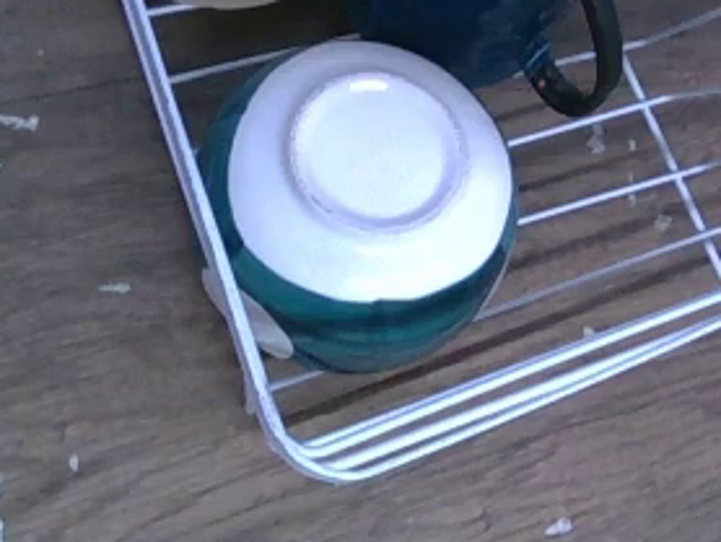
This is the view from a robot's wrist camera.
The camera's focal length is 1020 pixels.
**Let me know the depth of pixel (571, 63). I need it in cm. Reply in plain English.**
In this image, the depth of pixel (571, 63) is roughly 43.1 centimetres.

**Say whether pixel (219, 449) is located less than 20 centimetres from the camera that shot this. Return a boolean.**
false

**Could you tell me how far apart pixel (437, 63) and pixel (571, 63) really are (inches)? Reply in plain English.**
Pixel (571, 63) lies at a distance from pixel (437, 63) of about 3.6 inches.

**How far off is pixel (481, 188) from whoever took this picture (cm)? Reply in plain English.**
The camera sees pixel (481, 188) at a depth of 32.4 centimetres.

